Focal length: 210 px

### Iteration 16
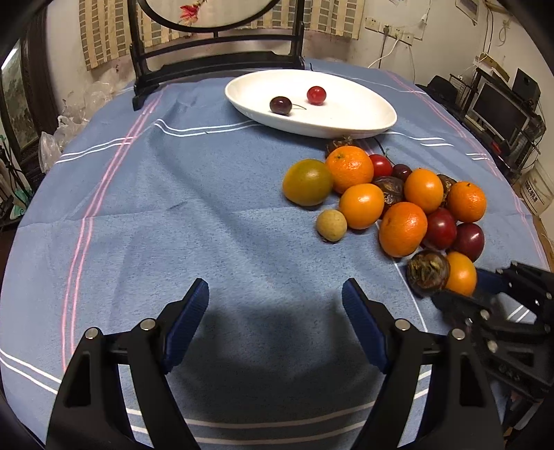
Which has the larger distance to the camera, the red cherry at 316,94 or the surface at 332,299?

the red cherry at 316,94

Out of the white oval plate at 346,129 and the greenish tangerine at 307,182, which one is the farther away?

the white oval plate

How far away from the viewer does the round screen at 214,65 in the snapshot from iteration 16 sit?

0.338 m

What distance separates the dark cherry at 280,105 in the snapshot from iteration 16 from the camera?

0.236 m


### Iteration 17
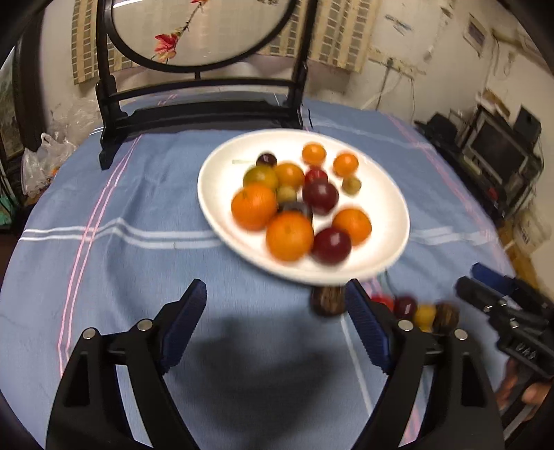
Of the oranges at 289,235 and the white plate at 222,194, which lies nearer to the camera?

the oranges


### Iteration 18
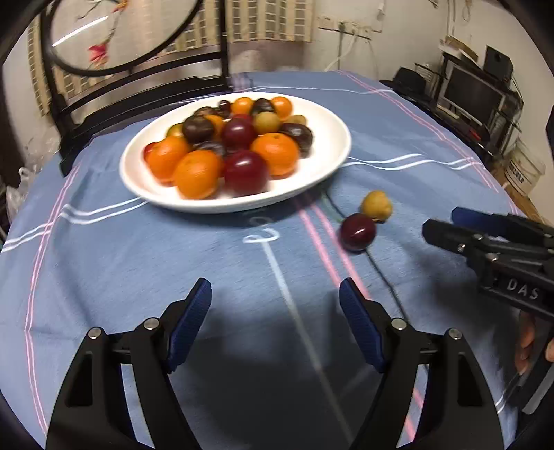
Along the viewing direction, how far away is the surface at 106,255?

0.143 m

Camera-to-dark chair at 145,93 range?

0.272 m

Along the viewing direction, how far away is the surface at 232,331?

0.117 m


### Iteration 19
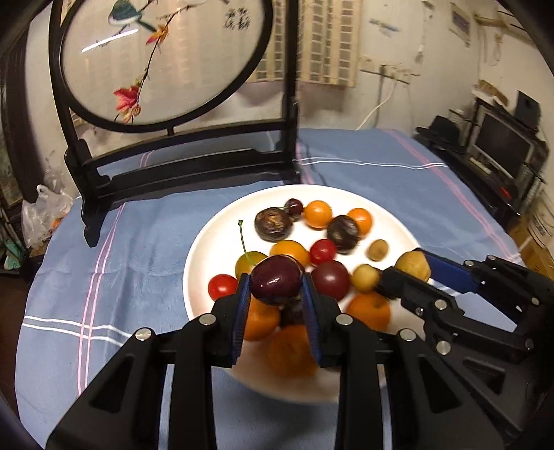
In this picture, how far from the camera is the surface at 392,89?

0.832 m

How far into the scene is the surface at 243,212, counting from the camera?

0.260 m

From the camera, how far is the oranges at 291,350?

0.130 m

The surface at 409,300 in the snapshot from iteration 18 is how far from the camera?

0.126 m

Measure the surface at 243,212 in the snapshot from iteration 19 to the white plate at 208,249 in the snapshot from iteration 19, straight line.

0.067 m

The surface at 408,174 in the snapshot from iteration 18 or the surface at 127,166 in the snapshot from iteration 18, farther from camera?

the surface at 408,174 in the snapshot from iteration 18

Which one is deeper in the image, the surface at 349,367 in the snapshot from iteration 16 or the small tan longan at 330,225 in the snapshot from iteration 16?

the small tan longan at 330,225 in the snapshot from iteration 16

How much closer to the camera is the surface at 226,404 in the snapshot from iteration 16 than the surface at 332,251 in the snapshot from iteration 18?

0.064 m

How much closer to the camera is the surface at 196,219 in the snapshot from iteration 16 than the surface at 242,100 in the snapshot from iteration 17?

0.160 m

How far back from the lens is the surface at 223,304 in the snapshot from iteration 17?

0.169 m

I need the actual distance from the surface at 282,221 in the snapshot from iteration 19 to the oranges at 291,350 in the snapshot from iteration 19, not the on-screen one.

0.145 m

